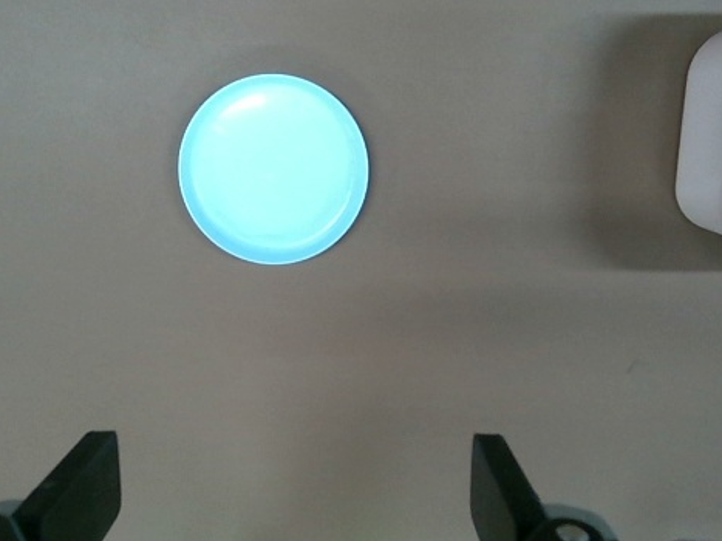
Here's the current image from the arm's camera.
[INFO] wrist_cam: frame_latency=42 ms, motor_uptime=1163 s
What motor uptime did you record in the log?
1163 s
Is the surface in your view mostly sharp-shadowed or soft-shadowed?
Soft-shadowed
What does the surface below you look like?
It is a plain, smooth, grey-brown surface.
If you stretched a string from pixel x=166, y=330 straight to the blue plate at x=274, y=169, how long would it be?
8.1 inches
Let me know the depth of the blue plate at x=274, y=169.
23.3 inches
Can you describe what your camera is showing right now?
A round light-blue plate-like object lies on a plain surface, with part of a white rounded object at the right edge and two dark gripper fingers at the bottom.
